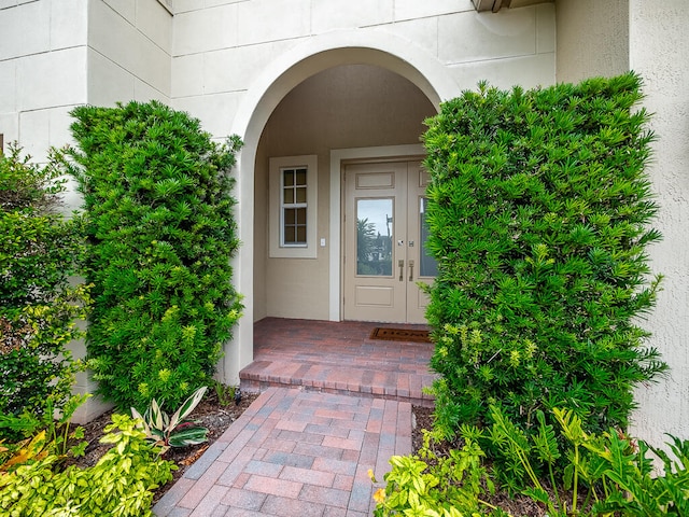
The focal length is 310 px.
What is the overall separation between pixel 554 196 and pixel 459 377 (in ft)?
3.81

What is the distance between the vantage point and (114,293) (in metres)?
2.23

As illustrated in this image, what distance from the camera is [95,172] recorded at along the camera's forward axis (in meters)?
2.21

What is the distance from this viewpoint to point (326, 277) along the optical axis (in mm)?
4992

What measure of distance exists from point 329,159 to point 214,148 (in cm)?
247

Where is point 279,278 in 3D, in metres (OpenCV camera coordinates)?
(-1.11, 0.34, 5.22)

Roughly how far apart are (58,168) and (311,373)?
2561 millimetres

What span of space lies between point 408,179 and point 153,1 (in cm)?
358

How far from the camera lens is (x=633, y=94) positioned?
1.57 meters

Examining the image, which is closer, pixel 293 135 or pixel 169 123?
pixel 169 123

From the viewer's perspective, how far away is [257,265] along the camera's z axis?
195 inches

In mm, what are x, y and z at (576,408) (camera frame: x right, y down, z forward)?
(1232, 797, 1626)

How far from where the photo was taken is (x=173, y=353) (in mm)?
2225

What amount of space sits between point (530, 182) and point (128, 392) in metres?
3.05

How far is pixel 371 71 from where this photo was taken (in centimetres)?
466

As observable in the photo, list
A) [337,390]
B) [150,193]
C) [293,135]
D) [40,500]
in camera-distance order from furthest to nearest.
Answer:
[293,135]
[337,390]
[150,193]
[40,500]

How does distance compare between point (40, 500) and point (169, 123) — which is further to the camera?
point (169, 123)

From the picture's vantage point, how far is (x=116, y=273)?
7.11 feet

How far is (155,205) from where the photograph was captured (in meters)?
2.23

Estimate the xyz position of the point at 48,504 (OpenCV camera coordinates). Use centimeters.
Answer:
(-121, 101, 125)

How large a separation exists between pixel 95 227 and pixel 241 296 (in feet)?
3.86

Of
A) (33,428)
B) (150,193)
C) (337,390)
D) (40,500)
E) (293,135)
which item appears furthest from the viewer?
(293,135)
